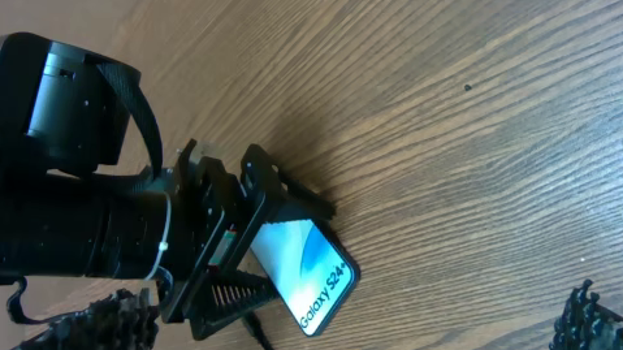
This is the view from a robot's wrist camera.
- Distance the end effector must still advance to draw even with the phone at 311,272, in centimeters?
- Approx. 19.7 centimeters.
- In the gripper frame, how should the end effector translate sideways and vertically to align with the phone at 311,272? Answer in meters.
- Go 0.038 meters left and 0.148 meters down.
